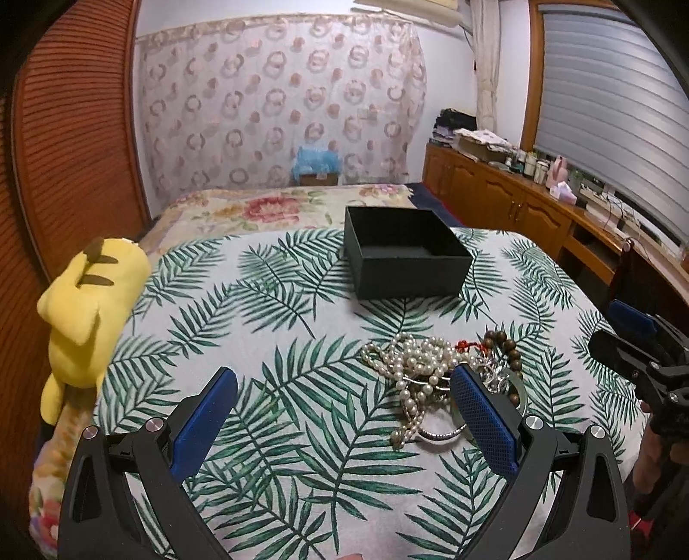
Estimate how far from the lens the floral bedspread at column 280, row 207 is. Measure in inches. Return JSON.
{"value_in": 46.5}
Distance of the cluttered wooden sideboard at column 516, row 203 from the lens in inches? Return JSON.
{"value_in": 49.6}
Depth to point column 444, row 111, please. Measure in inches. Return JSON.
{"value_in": 69.4}
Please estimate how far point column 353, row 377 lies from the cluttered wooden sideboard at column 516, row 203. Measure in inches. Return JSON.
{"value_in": 62.0}
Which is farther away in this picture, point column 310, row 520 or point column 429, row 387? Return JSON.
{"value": "point column 429, row 387"}
